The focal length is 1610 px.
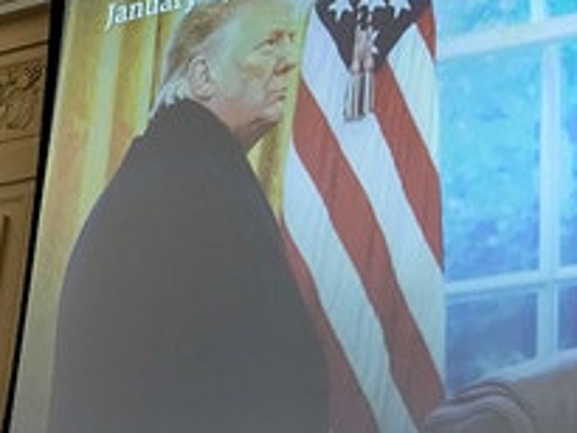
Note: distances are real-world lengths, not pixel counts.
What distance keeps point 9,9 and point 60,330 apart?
2182mm

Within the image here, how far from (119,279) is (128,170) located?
508 millimetres

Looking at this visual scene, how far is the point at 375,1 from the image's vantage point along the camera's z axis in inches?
261

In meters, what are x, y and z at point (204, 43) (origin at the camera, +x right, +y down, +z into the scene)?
(-0.37, -0.76, 7.04)

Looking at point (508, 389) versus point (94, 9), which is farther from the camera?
point (94, 9)

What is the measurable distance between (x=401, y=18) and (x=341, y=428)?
172cm

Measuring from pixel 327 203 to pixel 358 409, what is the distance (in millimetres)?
892

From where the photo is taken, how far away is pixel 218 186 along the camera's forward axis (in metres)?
6.71

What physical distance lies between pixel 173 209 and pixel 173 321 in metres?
0.51

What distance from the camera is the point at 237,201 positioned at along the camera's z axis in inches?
261

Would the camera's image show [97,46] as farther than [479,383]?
Yes

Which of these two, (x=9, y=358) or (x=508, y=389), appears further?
(x=9, y=358)

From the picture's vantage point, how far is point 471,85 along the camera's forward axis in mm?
6218

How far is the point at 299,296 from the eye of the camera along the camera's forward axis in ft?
20.6

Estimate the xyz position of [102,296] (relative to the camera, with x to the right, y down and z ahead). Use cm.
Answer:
(-78, 34, 679)

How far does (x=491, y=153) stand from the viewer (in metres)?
6.06

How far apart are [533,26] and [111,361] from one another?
2192 mm

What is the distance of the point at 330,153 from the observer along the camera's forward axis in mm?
6459

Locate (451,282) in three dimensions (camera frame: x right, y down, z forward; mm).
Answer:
(603, 244, 5917)

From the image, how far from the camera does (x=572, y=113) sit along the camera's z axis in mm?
5922

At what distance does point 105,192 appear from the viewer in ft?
22.9
